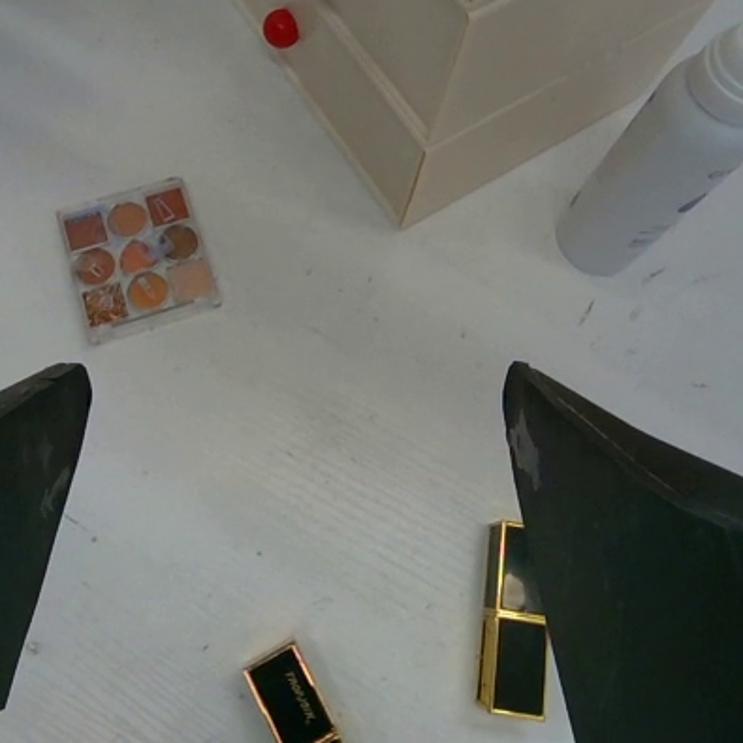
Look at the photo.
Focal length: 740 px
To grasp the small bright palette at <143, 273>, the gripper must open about 65 mm.
